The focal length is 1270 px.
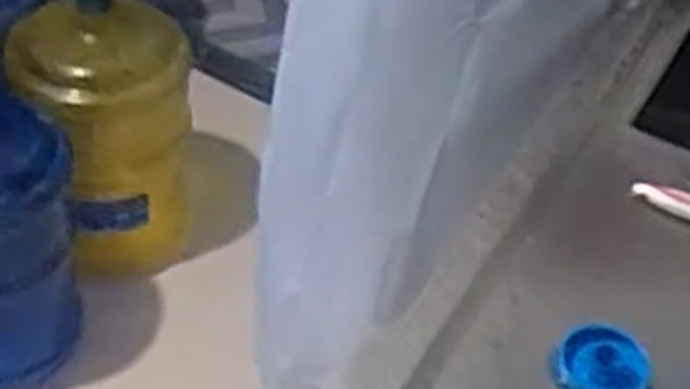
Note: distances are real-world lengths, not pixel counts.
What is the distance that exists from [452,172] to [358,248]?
0.173 meters

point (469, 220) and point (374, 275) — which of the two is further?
point (374, 275)

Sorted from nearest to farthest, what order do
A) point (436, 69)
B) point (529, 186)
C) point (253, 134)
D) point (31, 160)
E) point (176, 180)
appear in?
point (529, 186), point (436, 69), point (31, 160), point (176, 180), point (253, 134)

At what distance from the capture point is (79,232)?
183.1 cm

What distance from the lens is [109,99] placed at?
163.0cm

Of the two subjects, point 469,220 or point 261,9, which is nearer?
point 469,220

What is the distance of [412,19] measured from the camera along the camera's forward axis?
115.4 cm

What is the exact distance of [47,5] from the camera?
5.229 feet

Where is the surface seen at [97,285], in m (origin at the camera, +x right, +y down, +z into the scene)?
(-0.314, 0.115, 1.607)

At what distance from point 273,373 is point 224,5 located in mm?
951

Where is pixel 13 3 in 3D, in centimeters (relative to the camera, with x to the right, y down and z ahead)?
(-44.3, -25.6, 170.1)

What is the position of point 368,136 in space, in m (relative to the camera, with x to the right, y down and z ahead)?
(0.023, -0.059, 1.283)

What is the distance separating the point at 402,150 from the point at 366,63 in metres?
0.093

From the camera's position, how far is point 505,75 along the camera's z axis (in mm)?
1138

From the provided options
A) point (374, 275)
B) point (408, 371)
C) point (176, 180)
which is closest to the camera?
point (408, 371)

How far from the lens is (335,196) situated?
1.352m

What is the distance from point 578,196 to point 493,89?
295 millimetres

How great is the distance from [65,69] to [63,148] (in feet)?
0.392

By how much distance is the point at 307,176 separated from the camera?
1380 mm

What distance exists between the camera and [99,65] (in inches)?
63.55

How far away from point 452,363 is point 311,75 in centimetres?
60.1

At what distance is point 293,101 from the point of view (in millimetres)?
1364
